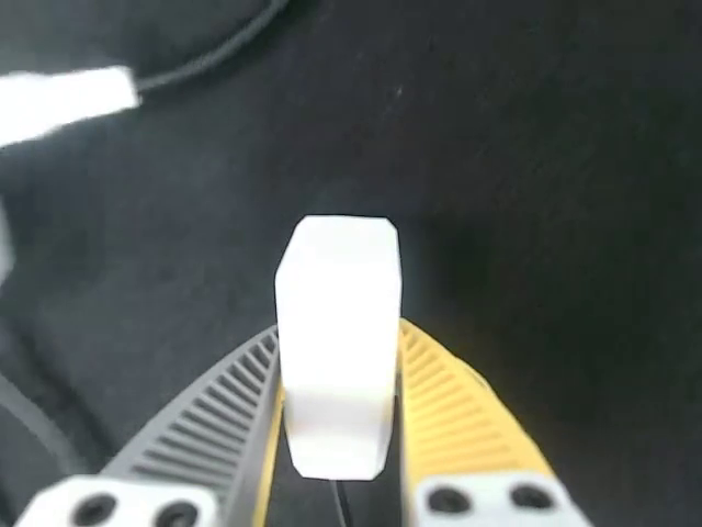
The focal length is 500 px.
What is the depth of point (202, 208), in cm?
11.2
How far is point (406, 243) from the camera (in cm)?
11.5
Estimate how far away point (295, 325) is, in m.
0.098
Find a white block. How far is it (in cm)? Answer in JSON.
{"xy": [337, 279], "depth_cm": 9.2}
